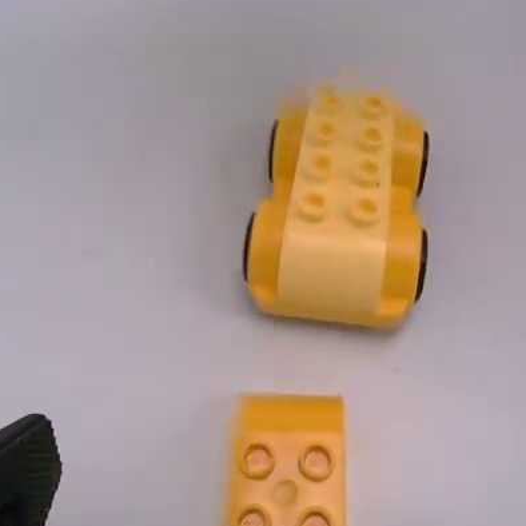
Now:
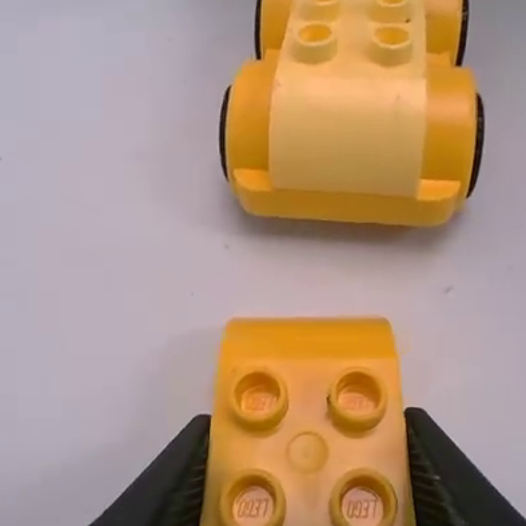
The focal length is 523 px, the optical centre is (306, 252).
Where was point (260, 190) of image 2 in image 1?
[270, 300]
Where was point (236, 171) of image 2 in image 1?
[255, 285]
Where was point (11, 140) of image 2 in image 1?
[79, 229]
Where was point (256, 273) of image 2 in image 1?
[265, 352]
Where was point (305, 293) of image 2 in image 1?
[298, 369]
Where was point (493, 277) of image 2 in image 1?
[428, 362]
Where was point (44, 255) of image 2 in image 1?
[112, 330]
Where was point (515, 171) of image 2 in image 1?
[455, 277]
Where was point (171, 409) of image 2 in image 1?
[206, 450]
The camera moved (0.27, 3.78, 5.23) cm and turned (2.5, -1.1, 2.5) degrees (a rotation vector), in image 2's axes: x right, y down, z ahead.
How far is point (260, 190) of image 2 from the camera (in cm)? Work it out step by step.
In image 1: (270, 300)
Lens distortion: small
With the camera's turn undone = (270, 300) rotated by (-2.5, 1.1, -2.5) degrees = (283, 324)
Disparity in y = 324 − 190 = 134 px
Pixels from centre = 324 − 252 = 72 px
Depth = (focal length × move down − pixels from centre × move ahead) / disparity = (523 × 3.78 − 72 × 5.23) / 134 = (1976.94 − 376.56) / 134 = 1600.38 / 134 = 11.9 cm
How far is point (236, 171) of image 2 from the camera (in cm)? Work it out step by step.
In image 1: (255, 285)
Lens distortion: small
With the camera's turn undone = (255, 285) rotated by (-2.5, 1.1, -2.5) degrees = (267, 310)
Disparity in y = 310 − 171 = 139 px
Pixels from centre = 310 − 252 = 58 px
Depth = (focal length × move down − pixels from centre × move ahead) / disparity = (523 × 3.78 − 58 × 5.23) / 139 = (1976.94 − 303.34) / 139 = 1673.6 / 139 = 12.0 cm
